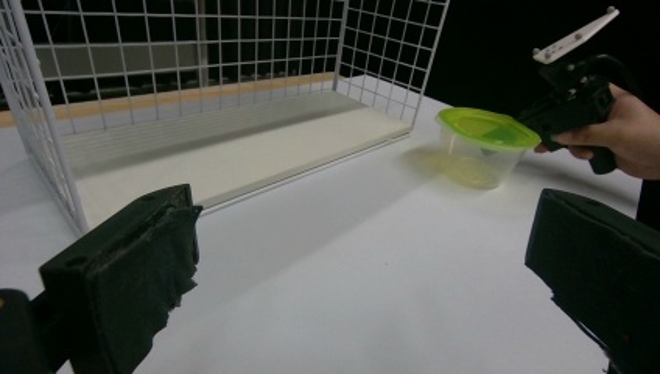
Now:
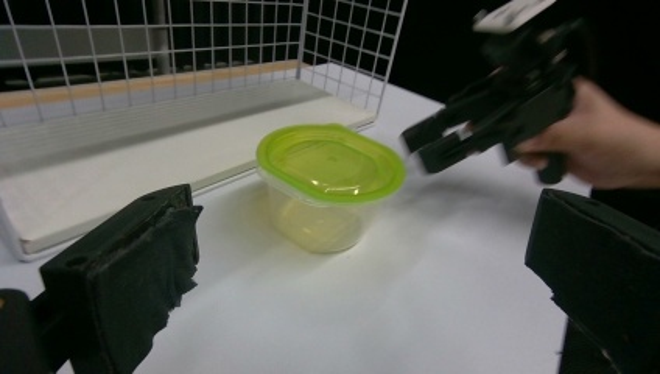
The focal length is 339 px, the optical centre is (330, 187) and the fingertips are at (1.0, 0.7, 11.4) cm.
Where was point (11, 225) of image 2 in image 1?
[85, 221]
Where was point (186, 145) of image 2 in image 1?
[231, 153]
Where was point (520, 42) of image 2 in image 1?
[559, 69]
